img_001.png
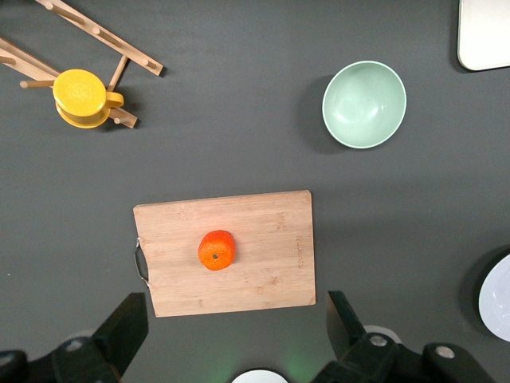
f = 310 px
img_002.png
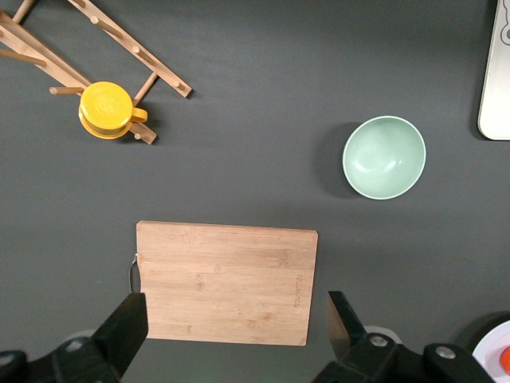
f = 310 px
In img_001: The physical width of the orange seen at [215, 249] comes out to seven centimetres.
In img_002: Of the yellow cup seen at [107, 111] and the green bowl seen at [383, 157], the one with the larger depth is the green bowl.
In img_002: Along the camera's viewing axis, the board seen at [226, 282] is fifty-eight centimetres out.
